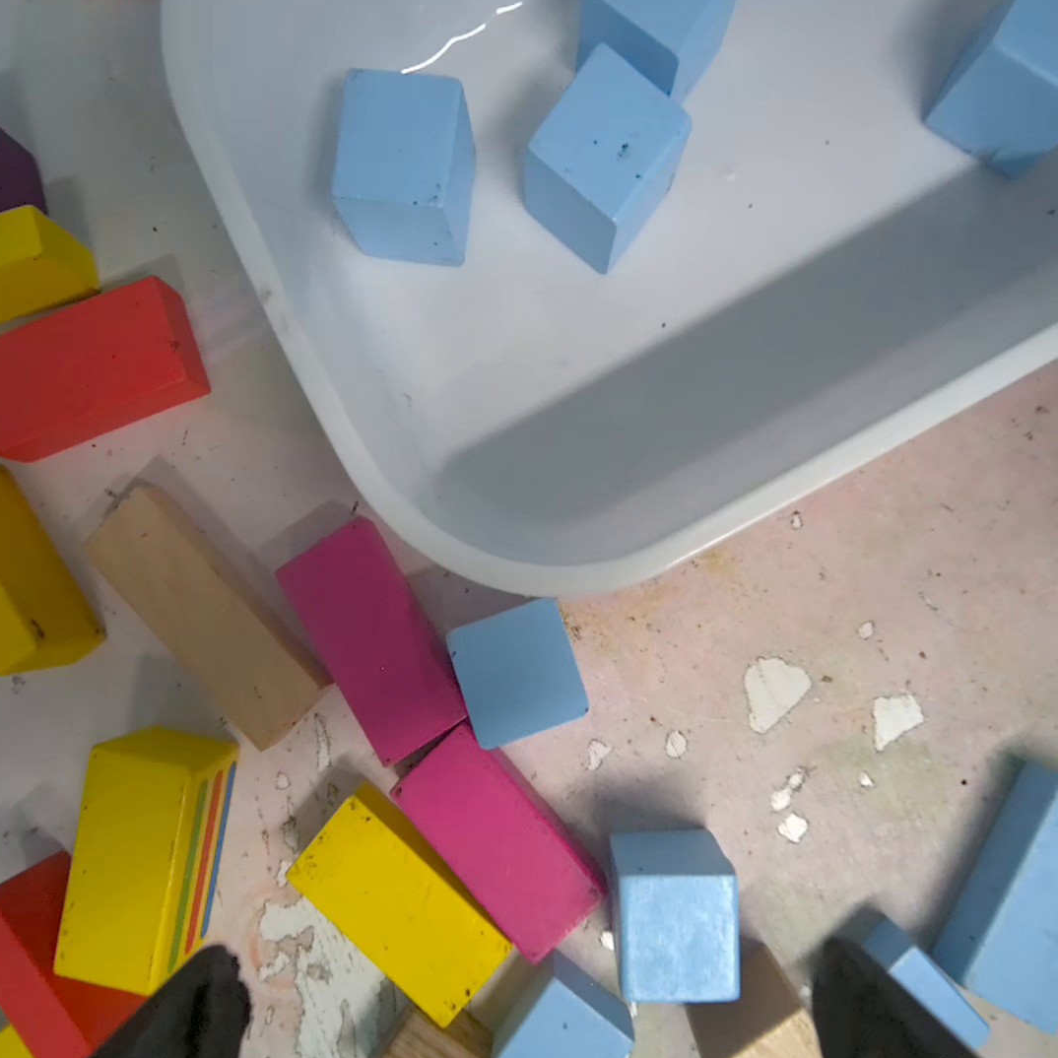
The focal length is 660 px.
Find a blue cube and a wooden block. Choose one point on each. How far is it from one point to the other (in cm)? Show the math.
Blue cube: pixel (1054, 46), depth: about 15.6 cm
Wooden block: pixel (155, 555), depth: about 18.7 cm
Offset across the image: about 25.5 cm
Depth offset = 18.7 - 15.6 = 3.1 cm
Straight-line distance = sqrt(offset across the image^2 + depth offset^2) = sqrt(25.5^2 + 3.1^2) = 25.7 cm
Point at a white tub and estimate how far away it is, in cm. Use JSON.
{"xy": [568, 424], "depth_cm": 19.1}
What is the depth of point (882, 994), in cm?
8.1
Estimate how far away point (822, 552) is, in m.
0.190
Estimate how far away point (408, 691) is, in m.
0.183
